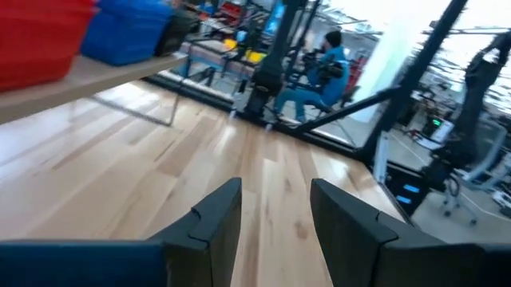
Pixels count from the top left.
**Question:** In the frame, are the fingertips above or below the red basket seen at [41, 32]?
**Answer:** Below

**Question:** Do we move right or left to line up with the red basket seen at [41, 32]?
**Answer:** Left

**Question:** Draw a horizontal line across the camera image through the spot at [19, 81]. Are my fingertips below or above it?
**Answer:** Below

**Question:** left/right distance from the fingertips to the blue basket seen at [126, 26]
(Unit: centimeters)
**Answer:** Left by 14.2cm

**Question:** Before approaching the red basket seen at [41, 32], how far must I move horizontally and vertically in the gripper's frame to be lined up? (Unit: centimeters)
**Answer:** Left by 14.7cm, up by 6.8cm

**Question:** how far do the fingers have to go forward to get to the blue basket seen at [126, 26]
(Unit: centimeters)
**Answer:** 18.6cm

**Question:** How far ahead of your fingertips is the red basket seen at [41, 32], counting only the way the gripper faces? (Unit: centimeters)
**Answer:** 8.0cm

